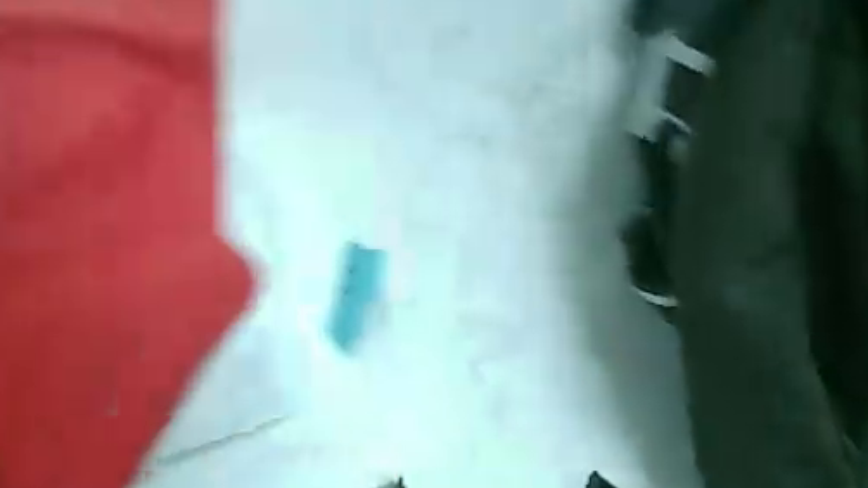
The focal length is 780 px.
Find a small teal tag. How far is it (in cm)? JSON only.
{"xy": [355, 291], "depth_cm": 24.4}
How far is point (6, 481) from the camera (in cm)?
17.9
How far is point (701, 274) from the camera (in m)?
0.20
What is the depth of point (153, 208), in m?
0.22
